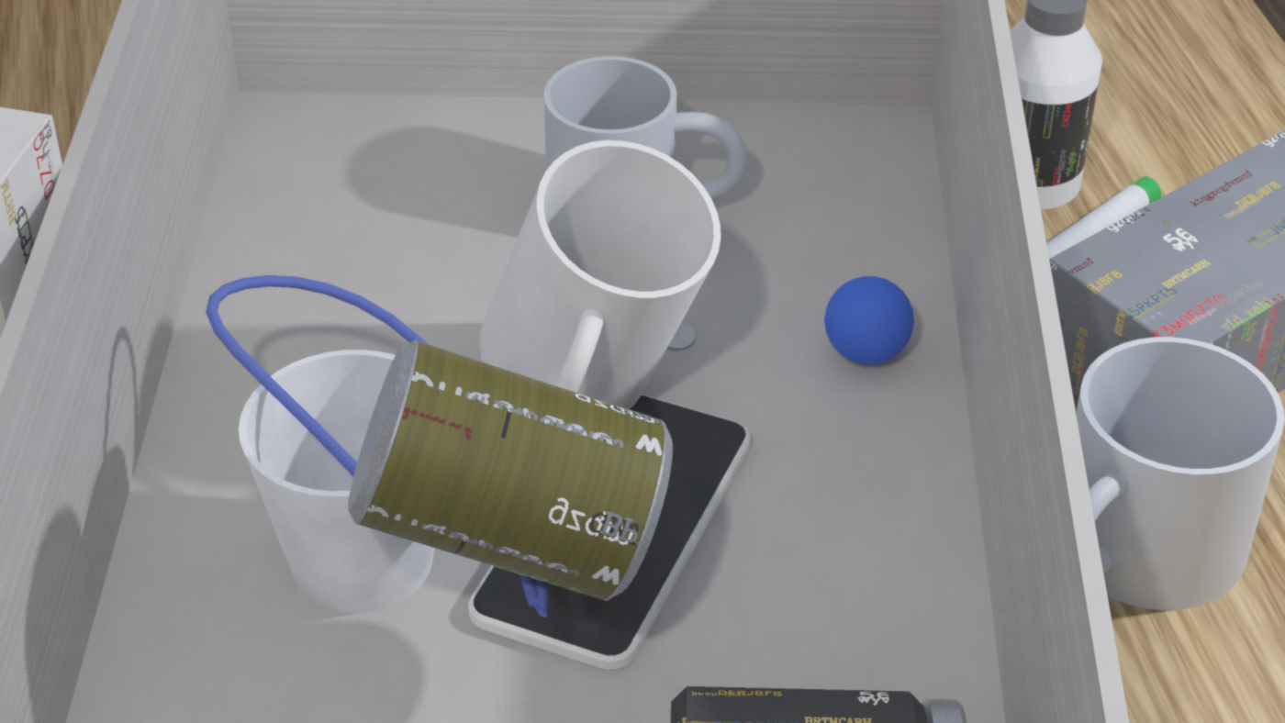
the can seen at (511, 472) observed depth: 32.8 inches
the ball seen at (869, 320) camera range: 41.4 inches
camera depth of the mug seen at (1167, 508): 36.6 inches
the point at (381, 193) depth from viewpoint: 46.5 inches
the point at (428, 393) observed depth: 32.7 inches
